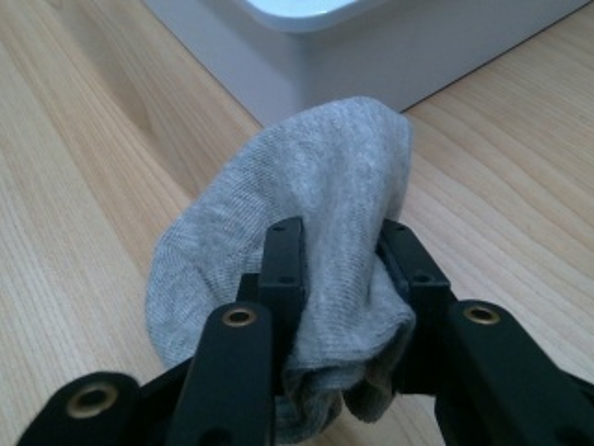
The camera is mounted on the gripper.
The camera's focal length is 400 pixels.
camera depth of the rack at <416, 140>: can't see any rack
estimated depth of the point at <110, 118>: 0.213 metres
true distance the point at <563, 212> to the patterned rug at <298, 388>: no patterned rug in view
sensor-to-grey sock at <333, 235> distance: 0.083 metres
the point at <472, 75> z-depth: 0.219 metres
